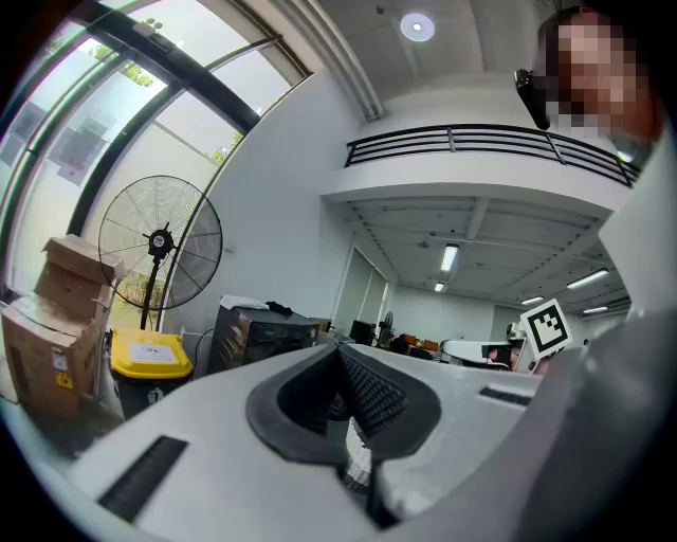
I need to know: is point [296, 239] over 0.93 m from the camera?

yes

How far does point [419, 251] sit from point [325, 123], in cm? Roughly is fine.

~308 cm

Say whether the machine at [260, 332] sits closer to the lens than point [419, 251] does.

yes

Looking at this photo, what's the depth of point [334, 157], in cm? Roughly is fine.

~218 cm

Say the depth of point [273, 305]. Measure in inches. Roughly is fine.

~48 in

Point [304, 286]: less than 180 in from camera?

yes

